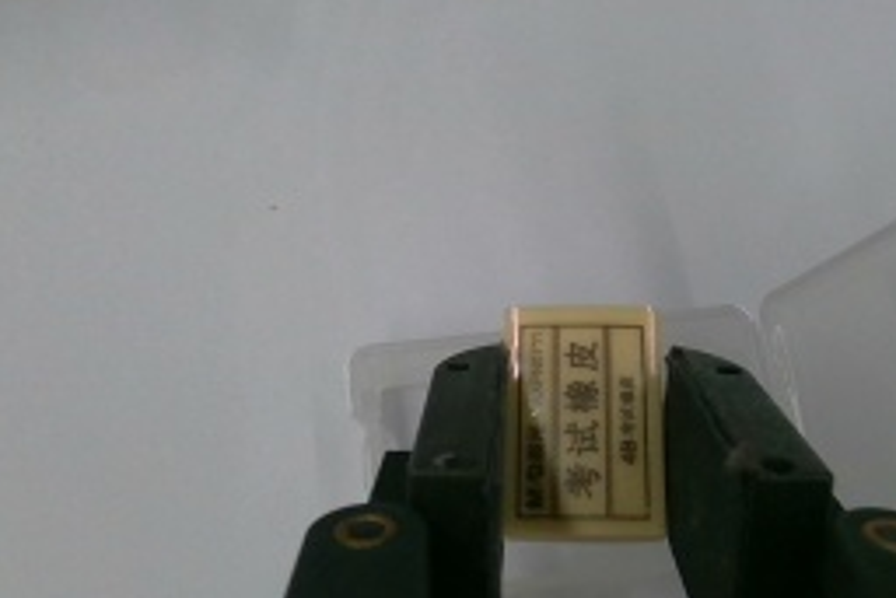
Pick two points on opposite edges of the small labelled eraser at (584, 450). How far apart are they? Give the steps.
True span ≈ 2.9 cm
Opposite edges: (584, 309), (584, 536)
Span in the image = 536 - 309 = 227 px
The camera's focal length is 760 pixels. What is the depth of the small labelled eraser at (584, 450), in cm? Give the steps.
Depth = focal length · true span / span in the image = 760 · 2.9 / 227 = 9.7 cm
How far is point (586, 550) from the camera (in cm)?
14.1
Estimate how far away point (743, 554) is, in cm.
7.1
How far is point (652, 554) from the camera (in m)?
0.141
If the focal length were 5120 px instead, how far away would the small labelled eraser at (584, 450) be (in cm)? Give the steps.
Depth = focal length · true span / span in the image = 5120 · 2.9 / 227 = 65.4 cm
